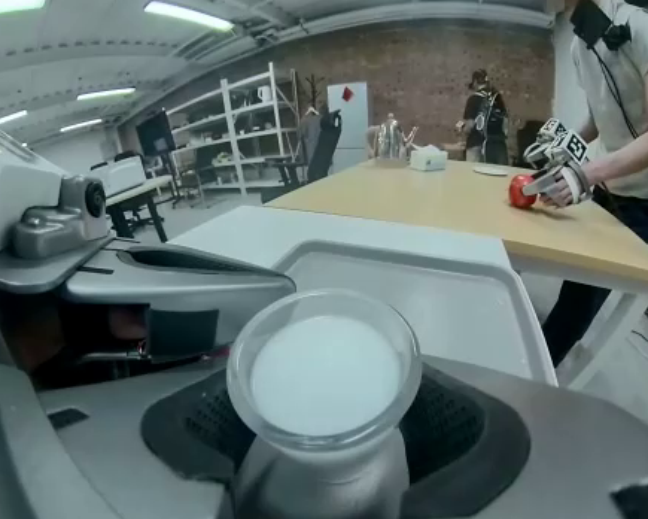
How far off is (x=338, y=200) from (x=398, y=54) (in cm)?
332.9

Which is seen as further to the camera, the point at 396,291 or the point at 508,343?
the point at 396,291

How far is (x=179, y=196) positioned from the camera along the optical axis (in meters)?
3.954

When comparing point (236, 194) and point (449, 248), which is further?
point (236, 194)

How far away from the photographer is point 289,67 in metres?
2.928

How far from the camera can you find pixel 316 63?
2.768 metres

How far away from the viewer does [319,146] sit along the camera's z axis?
1849 millimetres

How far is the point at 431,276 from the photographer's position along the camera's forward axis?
0.236 m

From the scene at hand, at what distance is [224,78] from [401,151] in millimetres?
4530

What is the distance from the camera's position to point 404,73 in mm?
2439

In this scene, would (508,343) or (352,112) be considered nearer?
(508,343)

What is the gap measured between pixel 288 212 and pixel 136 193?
1.746 meters

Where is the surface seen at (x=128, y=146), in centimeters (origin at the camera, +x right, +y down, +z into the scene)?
(-574.0, -317.6, 491.8)

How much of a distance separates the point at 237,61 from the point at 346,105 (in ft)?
8.436

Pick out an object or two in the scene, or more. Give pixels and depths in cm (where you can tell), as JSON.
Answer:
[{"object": "cup", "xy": [321, 384]}, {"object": "person", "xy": [614, 124]}, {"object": "wooden table", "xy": [496, 215], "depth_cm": 41.3}]

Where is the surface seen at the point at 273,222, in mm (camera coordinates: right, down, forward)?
(-105, -75, 454)

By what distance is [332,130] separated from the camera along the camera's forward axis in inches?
64.06

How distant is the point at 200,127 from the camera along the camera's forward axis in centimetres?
374.4
